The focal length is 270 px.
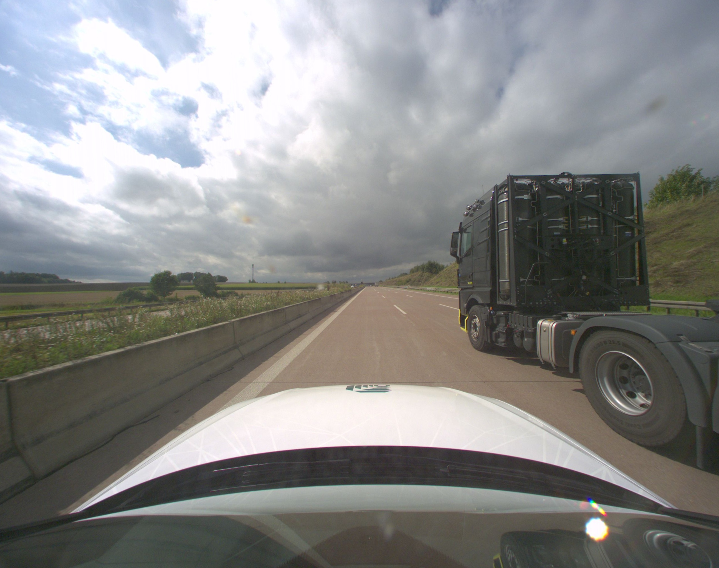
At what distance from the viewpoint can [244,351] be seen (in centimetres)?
583

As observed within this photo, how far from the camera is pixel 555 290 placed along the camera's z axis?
370 cm

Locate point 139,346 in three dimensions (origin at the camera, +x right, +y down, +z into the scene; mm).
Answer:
(-2823, 791, 3373)

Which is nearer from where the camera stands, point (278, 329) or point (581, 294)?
point (581, 294)

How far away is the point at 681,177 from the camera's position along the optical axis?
3858mm

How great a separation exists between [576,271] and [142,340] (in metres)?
6.12

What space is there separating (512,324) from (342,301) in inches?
858

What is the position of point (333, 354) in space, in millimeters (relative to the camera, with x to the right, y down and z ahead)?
(-690, 1571, 5954)

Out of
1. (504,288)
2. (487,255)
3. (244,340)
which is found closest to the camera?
(504,288)

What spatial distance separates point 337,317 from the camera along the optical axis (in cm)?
1284

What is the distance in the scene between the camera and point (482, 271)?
583 cm

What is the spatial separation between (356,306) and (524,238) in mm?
15391

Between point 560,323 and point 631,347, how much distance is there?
110 centimetres

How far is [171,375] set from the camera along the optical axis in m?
3.83

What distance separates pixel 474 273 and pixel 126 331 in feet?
21.1

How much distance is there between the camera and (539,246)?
393 centimetres

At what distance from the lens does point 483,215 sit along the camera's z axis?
5.90 metres

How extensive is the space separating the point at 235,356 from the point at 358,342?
9.74 ft

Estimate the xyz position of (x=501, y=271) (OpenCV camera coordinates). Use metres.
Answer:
(2.54, -0.20, 5.00)

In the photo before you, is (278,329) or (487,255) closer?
(487,255)

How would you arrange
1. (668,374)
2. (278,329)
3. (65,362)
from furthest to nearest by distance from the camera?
(278,329) > (65,362) > (668,374)

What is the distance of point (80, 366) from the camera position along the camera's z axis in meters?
2.69

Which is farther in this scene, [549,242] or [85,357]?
[549,242]
